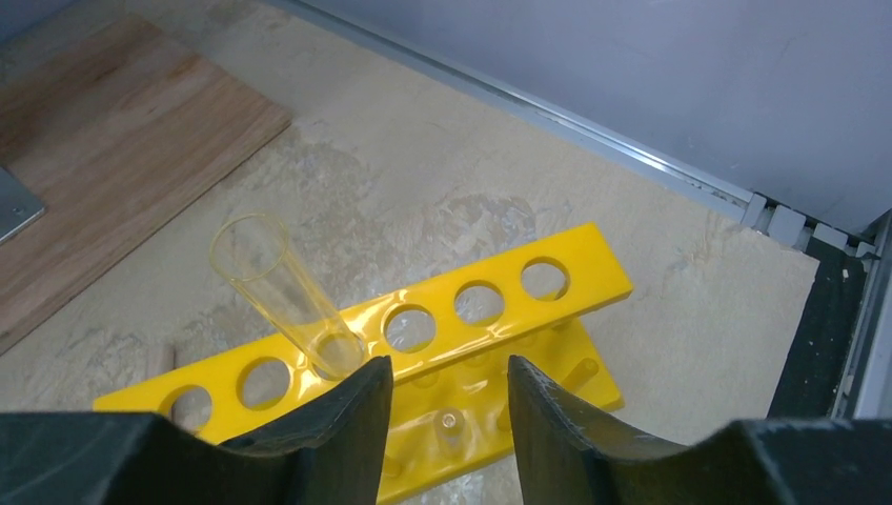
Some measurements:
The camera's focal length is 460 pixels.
If the wooden board at pixel (132, 123) were picked up and set down at the yellow holed rack at pixel (450, 425), it would have traveled across the image to the right.
The way the yellow holed rack at pixel (450, 425) must go, vertically in the frame, to land at the wooden board at pixel (132, 123) is up.
